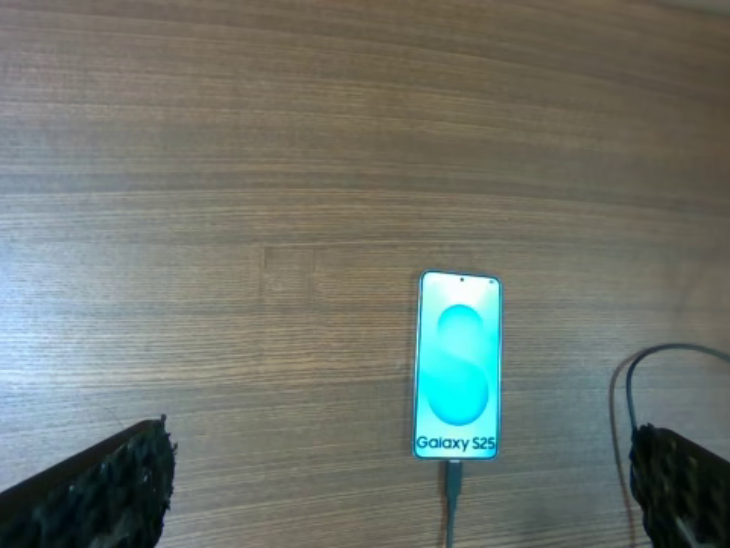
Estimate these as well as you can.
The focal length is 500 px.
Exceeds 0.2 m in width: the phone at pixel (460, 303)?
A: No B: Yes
A: No
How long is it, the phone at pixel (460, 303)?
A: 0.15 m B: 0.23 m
A: 0.15 m
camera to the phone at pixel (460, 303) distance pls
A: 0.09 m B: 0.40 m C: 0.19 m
B: 0.40 m
